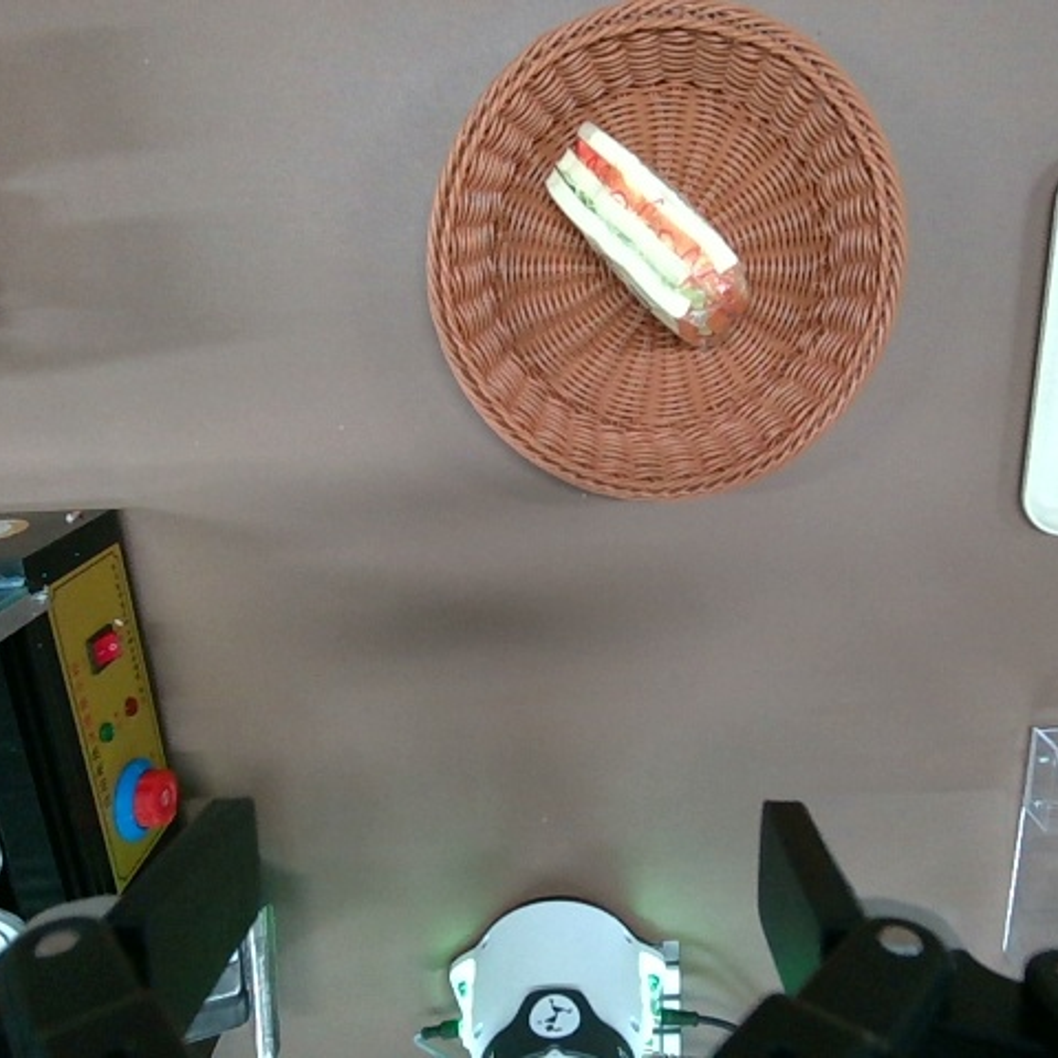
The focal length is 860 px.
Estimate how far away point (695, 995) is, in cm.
76.8
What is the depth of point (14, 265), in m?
0.57
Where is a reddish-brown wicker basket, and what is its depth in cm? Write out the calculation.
Position in the image: (721, 98)
Endpoints: (428, 249), (902, 249)
Apparent size = 902 - 428 = 474 px
Real size ~ 29.0 cm
Distance = focal length * real size / apparent size = 860 * 29.0 / 474 = 52.6 cm
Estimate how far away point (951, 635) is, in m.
0.66
